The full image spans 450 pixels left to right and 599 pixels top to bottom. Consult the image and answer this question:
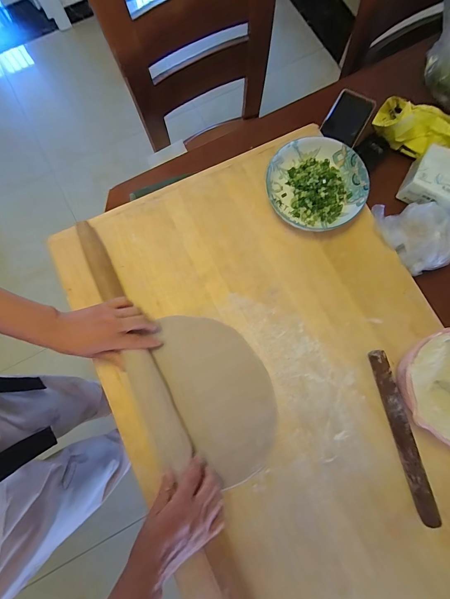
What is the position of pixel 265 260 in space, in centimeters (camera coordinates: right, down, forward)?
(7.0, -6.7, 49.6)

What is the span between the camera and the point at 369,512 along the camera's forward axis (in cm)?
42.4

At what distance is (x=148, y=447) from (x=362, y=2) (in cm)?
97.3

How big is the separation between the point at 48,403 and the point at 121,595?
404 millimetres

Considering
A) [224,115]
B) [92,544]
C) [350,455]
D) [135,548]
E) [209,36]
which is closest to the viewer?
[135,548]

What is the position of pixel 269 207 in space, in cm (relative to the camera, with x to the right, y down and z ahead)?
(8.1, -16.7, 51.7)

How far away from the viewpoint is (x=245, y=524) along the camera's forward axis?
1.355ft

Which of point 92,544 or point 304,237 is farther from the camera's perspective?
point 92,544

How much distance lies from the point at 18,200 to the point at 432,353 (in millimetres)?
1686

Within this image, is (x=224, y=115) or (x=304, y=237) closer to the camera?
(x=304, y=237)

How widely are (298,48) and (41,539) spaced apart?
2.108 m

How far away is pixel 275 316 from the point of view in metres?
0.487

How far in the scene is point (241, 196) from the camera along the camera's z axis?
0.530 meters

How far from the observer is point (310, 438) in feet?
1.472

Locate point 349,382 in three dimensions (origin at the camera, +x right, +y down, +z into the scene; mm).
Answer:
(202, 135, 465)

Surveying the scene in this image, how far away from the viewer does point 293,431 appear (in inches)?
17.77

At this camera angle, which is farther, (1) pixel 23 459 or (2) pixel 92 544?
(2) pixel 92 544

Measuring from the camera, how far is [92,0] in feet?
1.782

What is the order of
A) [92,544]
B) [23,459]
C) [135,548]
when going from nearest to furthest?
[135,548] → [23,459] → [92,544]

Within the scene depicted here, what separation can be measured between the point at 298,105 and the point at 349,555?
2.678 feet

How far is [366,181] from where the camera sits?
1.649 feet

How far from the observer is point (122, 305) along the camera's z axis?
0.434 meters

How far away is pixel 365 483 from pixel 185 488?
273 mm
